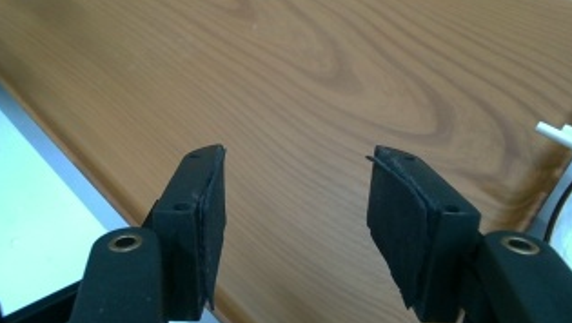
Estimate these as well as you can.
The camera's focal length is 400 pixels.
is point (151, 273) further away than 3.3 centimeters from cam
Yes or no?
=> yes
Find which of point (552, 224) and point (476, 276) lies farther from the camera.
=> point (552, 224)
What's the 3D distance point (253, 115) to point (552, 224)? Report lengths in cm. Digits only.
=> 12.3
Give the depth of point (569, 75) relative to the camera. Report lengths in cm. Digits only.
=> 20.1
